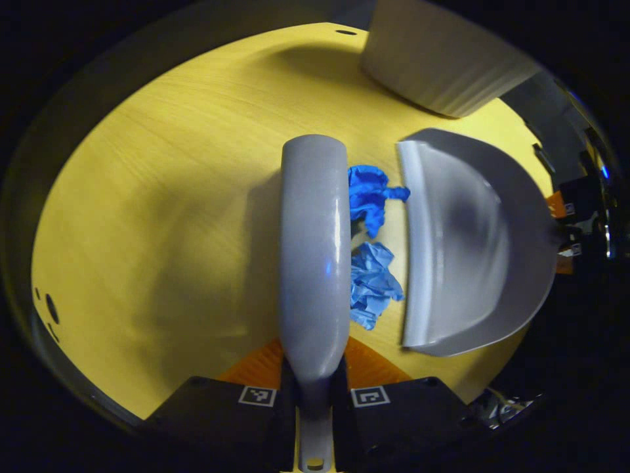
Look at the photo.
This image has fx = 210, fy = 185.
From where this photo was taken, how far away is the broom near (315, 249)? Tell me briefly.
Approximately 9.3 centimeters.
distance the broom near (315, 249) and the surface at (256, 368)
Tell me briefly.
Roughly 7.3 centimeters.
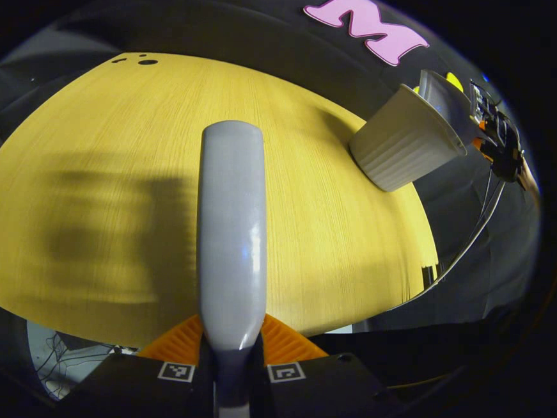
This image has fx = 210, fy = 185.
From where this photo was taken, how far away is the surface at (83, 175)? Tell me briefly.
Approximately 13.7 centimeters.
distance the surface at (112, 160) and the broom near (232, 223)
Tell me briefly.
Roughly 18.0 centimeters.
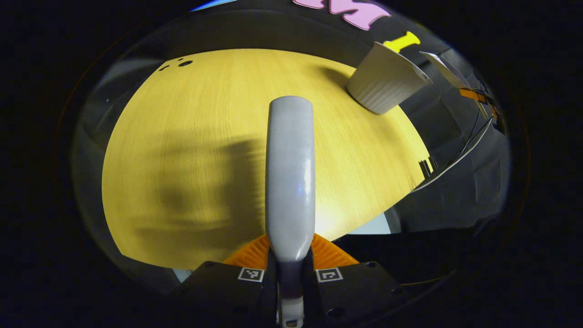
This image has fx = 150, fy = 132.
From where this photo was taken, how far away is the wooden table near (191, 150)? Tell me briefly.
Approximately 17.5 centimeters.
distance the wooden table near (191, 150) and the broom near (290, 173)
Tell me briefly.
Roughly 16.6 centimeters.
